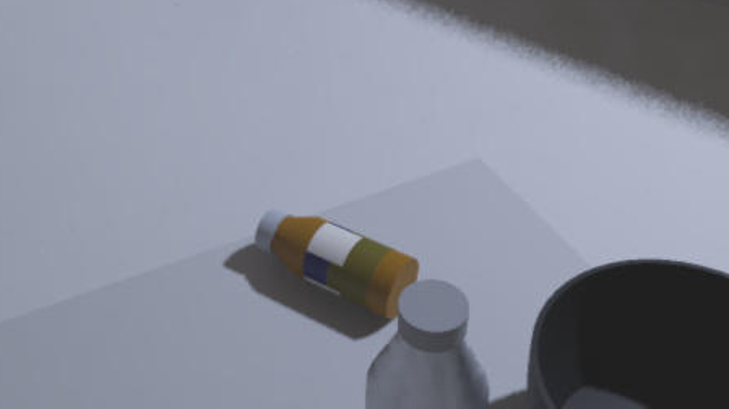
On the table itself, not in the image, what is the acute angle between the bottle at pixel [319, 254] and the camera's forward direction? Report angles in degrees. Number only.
59
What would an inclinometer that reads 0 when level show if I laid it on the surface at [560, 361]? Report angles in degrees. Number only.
73
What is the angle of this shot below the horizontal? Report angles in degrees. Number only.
41
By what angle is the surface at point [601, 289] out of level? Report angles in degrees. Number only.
88
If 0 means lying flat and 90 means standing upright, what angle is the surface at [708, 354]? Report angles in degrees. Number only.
71
